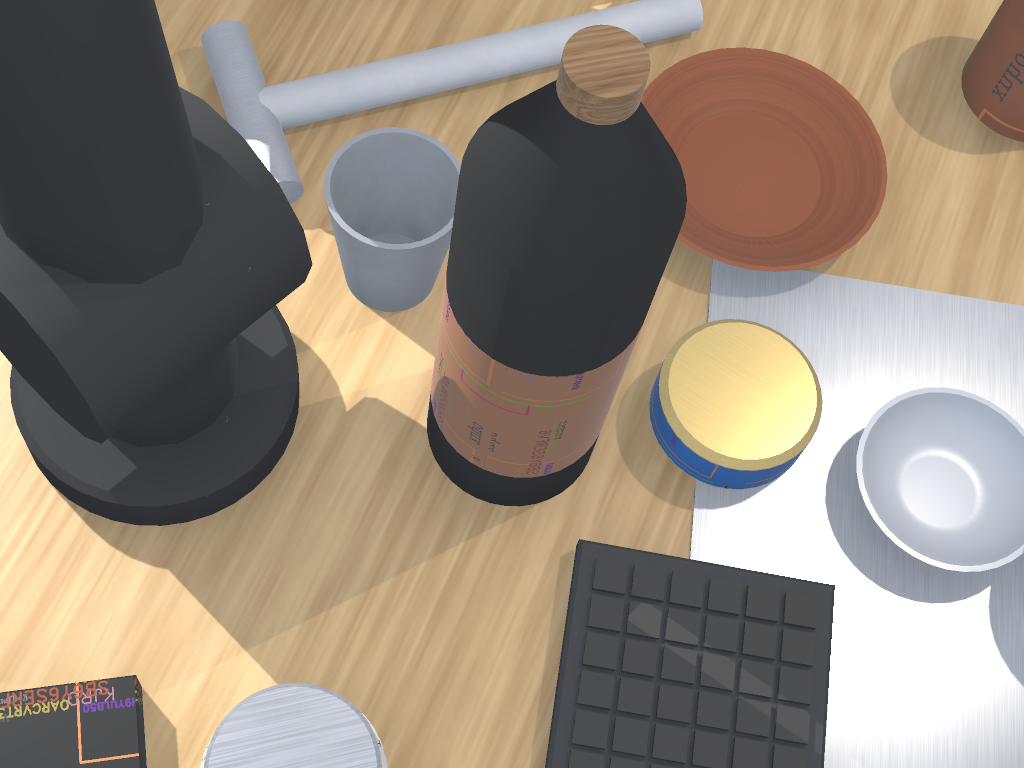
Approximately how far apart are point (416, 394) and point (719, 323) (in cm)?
16.2

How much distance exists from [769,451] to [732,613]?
0.083 meters

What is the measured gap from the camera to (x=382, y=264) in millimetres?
749

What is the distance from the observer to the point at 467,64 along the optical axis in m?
0.857

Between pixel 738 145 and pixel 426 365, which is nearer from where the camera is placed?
pixel 426 365

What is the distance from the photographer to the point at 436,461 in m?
0.778

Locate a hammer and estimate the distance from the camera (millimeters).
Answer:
(402, 73), 848 millimeters

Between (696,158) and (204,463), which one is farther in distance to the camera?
(696,158)

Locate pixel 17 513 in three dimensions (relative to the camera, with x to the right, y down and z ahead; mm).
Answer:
(-242, 63, 744)

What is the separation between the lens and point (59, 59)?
19.31 inches

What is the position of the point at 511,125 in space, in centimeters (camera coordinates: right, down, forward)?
(0.0, -9.4, 55.3)

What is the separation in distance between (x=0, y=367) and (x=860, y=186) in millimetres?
476

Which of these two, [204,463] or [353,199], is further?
[353,199]

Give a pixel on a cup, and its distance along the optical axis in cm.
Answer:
(392, 208), 80.9 cm

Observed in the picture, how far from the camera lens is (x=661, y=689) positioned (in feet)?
2.364

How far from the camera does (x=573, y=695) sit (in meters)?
0.718

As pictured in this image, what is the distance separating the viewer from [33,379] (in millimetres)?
658

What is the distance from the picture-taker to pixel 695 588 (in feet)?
2.440

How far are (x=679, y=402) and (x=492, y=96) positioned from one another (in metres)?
0.229
